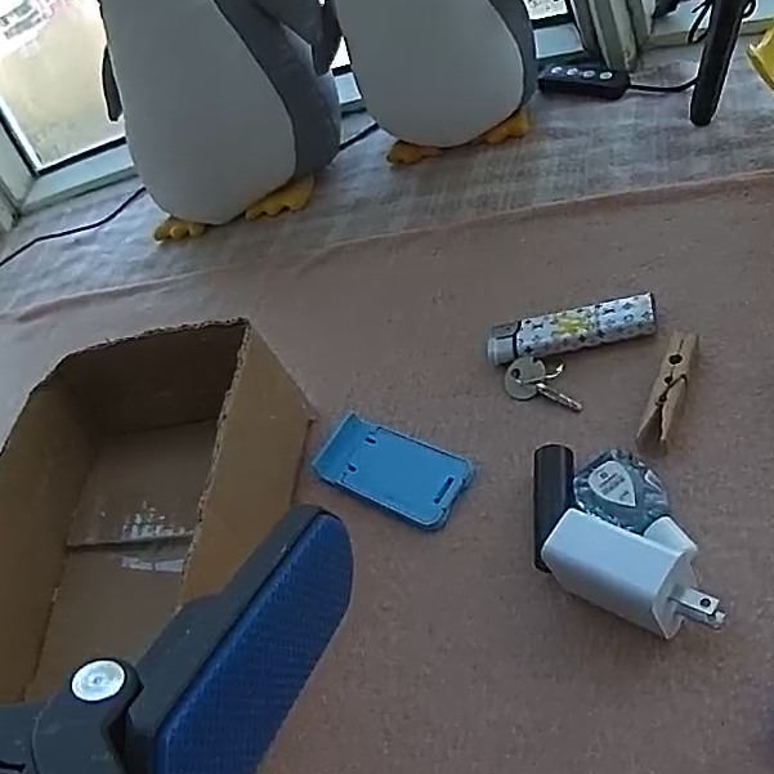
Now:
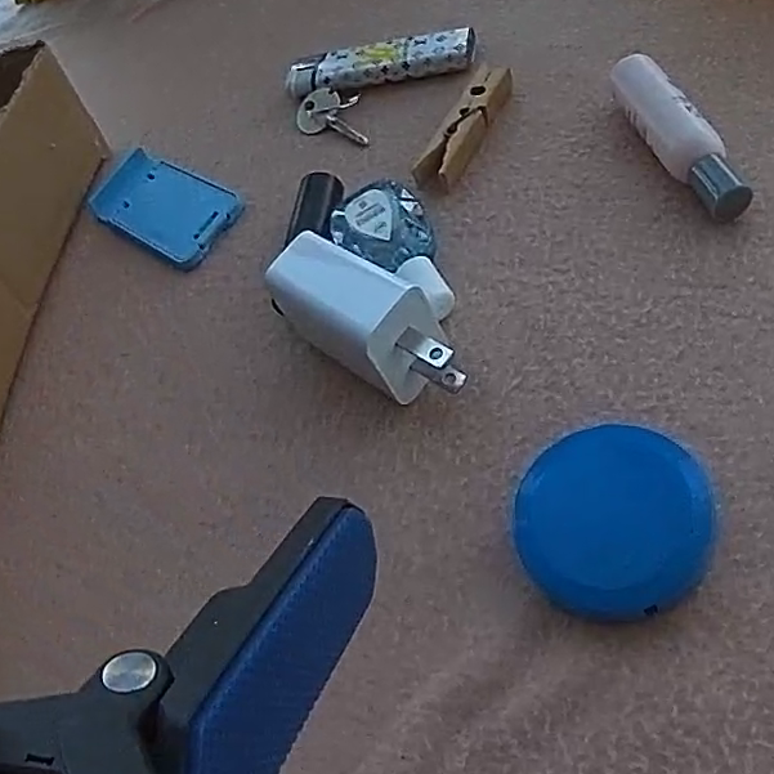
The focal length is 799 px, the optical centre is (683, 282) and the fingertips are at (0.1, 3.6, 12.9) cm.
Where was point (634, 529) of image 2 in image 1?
out of view
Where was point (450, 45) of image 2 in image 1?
[637, 313]
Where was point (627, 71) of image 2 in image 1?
out of view
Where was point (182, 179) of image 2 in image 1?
[405, 444]
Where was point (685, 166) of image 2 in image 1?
out of view
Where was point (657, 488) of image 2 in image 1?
out of view
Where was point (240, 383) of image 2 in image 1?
[511, 630]
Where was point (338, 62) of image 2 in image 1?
[535, 332]
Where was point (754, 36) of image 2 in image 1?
out of view
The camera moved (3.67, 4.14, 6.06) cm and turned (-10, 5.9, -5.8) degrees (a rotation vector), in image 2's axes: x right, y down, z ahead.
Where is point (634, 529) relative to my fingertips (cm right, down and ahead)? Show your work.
In image 1: out of view, so can't triangulate
Estimated depth ≈ 18.0 cm
Right of the camera ≈ -1.1 cm
Down from the camera ≈ 5.8 cm
Offset = (right, down, depth) - fingertips = (-1.1, 5.8, 18.0) - (0.1, 3.6, 12.9) = (-1.2, 2.2, 5.1) cm
Is that point where the fingertips would close? no
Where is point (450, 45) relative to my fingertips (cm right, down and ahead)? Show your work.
In image 1: (637, 313)
Lens distortion: too large to triangulate
Estimated depth ≈ 30.0 cm
Right of the camera ≈ -9.3 cm
Down from the camera ≈ -9.5 cm
Offset = (right, down, depth) - fingertips = (-9.3, -9.5, 30.0) - (0.1, 3.6, 12.9) = (-9.4, -13.1, 17.1) cm
Is that point where the fingertips would close? no
